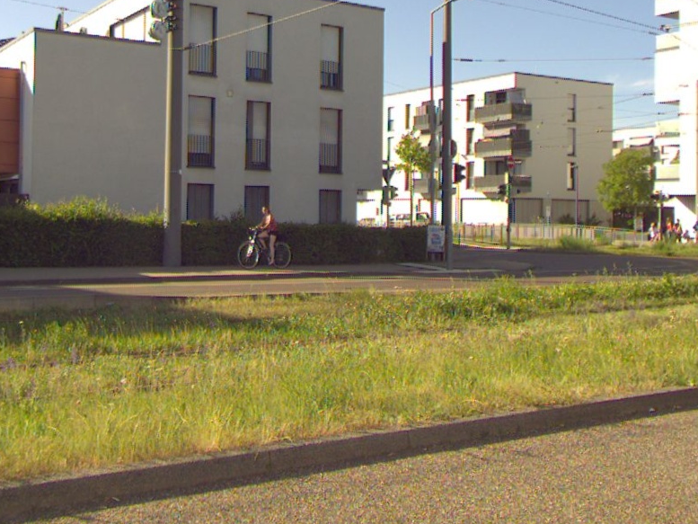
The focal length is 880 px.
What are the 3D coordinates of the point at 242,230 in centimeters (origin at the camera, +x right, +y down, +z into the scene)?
(-311, -86, 2537)

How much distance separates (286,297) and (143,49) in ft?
51.9

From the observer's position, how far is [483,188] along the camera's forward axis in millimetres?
79111

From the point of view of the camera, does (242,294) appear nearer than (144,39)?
Yes

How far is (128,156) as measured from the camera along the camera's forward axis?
27059mm

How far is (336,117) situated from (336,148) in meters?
1.10

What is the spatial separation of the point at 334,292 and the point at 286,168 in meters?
16.7

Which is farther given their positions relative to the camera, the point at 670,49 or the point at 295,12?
the point at 670,49

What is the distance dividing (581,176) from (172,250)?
6389 cm

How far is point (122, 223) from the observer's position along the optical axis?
75.4ft

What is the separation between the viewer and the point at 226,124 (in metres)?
29.4

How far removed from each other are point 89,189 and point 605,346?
68.0ft

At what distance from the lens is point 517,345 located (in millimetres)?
8983

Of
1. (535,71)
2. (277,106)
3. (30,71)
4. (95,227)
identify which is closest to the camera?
(95,227)

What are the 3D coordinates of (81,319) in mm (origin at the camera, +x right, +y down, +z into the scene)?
(-3390, 718, 10923)

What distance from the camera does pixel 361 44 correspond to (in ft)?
108

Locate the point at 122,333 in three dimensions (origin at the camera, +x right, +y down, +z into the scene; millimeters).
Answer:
(-2532, 782, 9688)

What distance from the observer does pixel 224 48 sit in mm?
29190

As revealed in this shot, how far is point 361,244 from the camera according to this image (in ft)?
93.9

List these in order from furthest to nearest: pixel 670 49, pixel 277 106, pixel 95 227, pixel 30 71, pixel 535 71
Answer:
1. pixel 535 71
2. pixel 670 49
3. pixel 277 106
4. pixel 30 71
5. pixel 95 227

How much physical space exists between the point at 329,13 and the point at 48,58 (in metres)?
11.1

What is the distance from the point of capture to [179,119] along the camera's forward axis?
2819 centimetres

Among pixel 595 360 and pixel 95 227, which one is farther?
pixel 95 227
